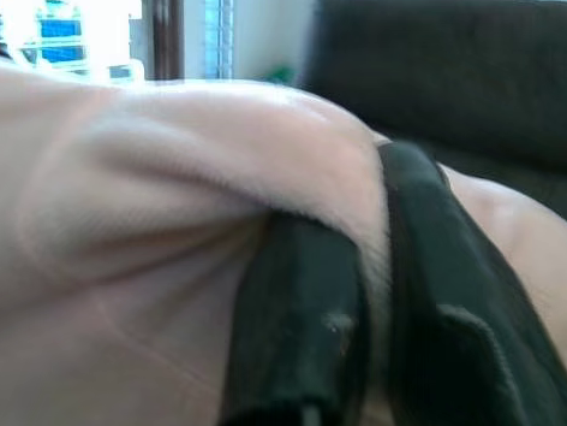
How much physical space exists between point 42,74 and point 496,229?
10.6 centimetres

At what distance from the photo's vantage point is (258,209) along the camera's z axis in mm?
69

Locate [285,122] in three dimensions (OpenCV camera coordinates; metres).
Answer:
(0.000, -0.014, 0.073)

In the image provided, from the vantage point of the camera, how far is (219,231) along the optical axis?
0.238ft

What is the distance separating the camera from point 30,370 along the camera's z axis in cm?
9.0

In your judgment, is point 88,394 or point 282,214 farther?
point 88,394

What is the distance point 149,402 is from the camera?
90mm

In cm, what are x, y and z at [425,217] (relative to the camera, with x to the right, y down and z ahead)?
(1.9, 0.0, 6.4)

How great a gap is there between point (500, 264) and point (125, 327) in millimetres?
60

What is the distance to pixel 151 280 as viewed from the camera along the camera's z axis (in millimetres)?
80

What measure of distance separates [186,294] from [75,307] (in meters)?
0.02

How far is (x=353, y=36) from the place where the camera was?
0.73 metres

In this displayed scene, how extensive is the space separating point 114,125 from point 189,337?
0.124ft

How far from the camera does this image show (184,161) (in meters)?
0.07

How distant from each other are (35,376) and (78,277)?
0.03 metres

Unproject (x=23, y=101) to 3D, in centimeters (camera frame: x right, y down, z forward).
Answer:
(-5.8, -2.5, 10.6)

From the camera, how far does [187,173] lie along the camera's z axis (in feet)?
0.23

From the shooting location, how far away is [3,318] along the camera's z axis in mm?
87
